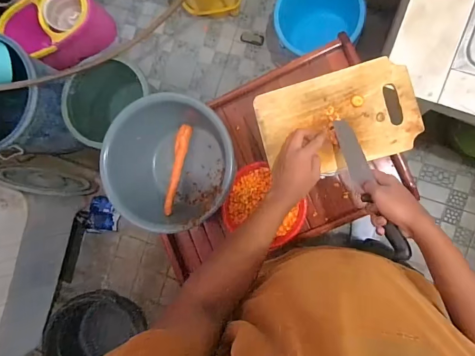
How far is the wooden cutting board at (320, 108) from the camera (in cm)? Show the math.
Edges: (263, 146), (416, 99)
Physical size ≈ 30.7 cm
Apparent size = √((416 - 263)² + (146 - 99)²) = 160 px
Focal length ≈ 340 px
Depth = focal length · physical size / apparent size = 340 · 30.7 / 160 = 65.2 cm
